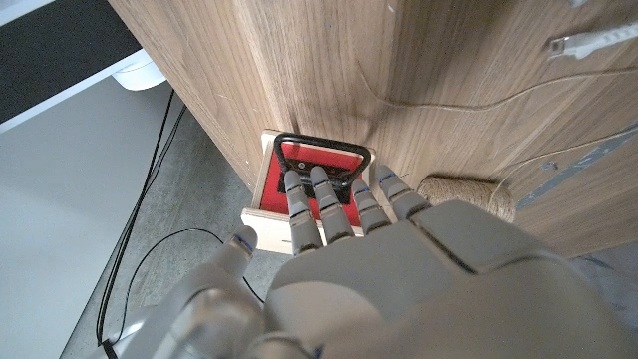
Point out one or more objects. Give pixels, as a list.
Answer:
- black wire handle (324, 159)

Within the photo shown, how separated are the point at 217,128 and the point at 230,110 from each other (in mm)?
45

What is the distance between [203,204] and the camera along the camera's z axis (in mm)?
1063

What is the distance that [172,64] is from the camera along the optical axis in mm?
223

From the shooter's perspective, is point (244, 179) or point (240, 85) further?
point (244, 179)

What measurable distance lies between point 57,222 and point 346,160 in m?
1.087

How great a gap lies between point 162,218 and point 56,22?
866mm

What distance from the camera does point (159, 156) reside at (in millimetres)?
1156

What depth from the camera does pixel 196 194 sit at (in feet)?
3.551

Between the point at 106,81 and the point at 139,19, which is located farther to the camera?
the point at 106,81

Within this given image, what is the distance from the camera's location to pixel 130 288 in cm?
92.8

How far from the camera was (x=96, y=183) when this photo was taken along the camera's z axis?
897 mm

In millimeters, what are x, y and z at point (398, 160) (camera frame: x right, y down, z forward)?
(115, -32, 304)

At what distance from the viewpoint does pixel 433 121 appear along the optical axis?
24.1 cm

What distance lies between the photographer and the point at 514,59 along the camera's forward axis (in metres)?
0.179

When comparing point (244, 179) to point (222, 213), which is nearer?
point (244, 179)

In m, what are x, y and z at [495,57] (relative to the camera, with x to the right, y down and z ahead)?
(0.147, -0.095, 0.179)

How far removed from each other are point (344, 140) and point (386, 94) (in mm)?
77
